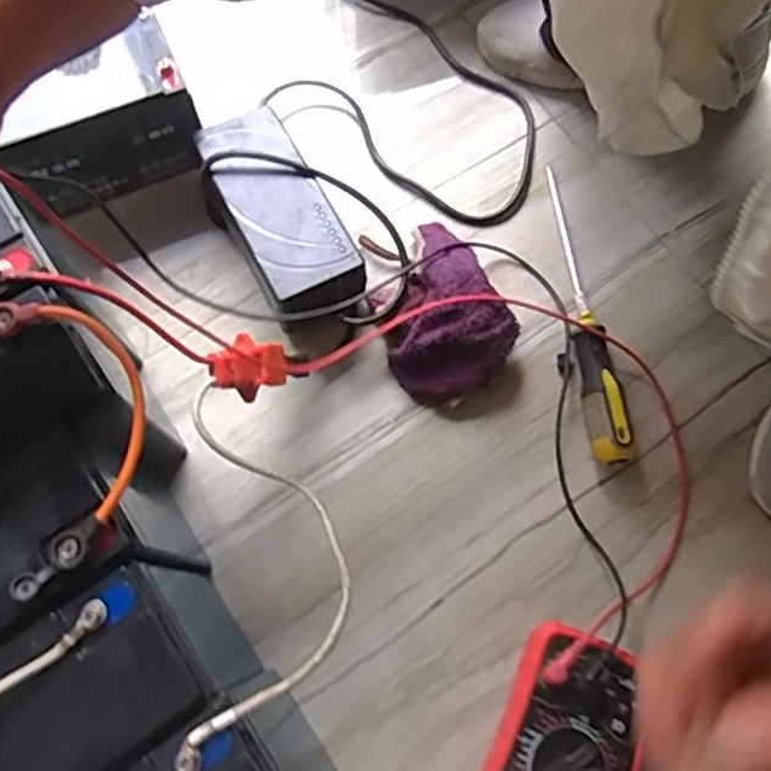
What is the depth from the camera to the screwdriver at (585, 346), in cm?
55.8
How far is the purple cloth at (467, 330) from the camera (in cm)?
55.5
